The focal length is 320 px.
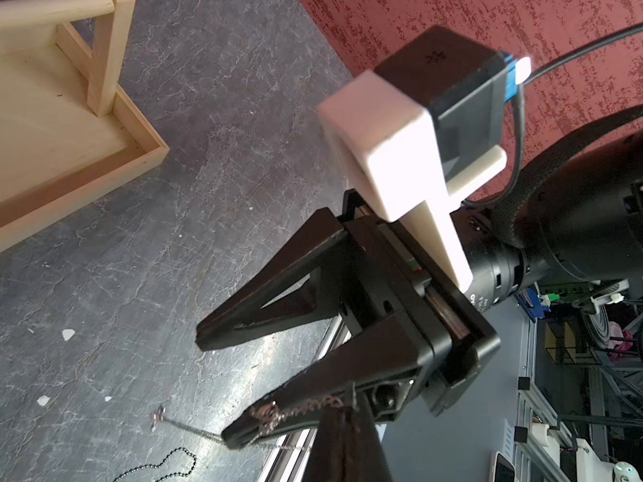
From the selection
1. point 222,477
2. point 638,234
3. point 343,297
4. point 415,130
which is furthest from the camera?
point 222,477

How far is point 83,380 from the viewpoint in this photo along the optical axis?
0.993 ft

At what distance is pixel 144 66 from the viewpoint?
397 millimetres

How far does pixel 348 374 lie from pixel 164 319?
0.939 ft

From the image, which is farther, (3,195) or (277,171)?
(277,171)

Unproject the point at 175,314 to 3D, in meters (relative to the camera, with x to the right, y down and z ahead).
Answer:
(-0.152, 0.071, 0.358)

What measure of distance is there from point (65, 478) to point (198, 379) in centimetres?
11.4

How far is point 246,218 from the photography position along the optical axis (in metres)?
0.43

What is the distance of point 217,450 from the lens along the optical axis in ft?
1.16

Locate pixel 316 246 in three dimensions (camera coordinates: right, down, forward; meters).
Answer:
(-0.002, 0.002, 0.155)

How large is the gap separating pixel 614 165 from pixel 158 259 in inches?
14.88

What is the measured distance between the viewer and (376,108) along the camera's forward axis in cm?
8.4

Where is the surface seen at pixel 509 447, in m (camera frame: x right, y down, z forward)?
(0.404, 0.414, 0.681)

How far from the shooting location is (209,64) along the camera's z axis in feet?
1.49

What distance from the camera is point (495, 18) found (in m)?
0.52

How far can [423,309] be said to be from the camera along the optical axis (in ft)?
0.42

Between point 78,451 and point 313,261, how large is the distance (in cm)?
28.3

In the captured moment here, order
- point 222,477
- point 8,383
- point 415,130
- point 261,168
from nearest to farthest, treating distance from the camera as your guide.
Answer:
1. point 415,130
2. point 8,383
3. point 222,477
4. point 261,168

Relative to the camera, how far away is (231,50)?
47.9 cm

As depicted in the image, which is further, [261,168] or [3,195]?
[261,168]

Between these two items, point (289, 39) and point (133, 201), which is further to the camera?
point (289, 39)

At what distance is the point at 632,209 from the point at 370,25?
65.1cm

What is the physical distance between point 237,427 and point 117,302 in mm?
265
